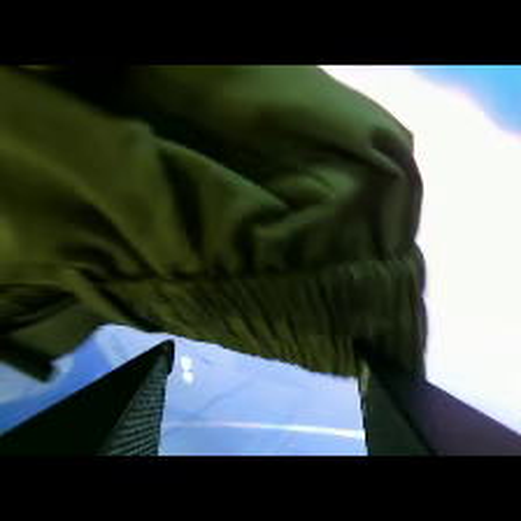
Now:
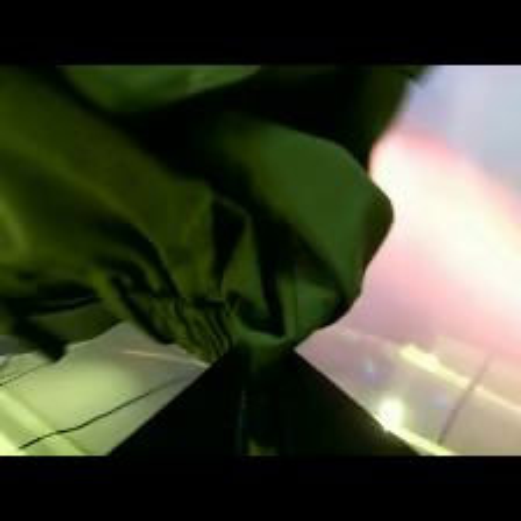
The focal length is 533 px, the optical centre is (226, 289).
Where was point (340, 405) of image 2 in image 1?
on the gripper
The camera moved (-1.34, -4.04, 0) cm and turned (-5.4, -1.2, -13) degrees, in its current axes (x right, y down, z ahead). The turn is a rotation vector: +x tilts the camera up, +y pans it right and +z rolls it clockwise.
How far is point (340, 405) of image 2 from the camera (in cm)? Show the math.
Same point in image 1: it moves with the camera, so can't triangulate
Depth ≈ 12.4 cm
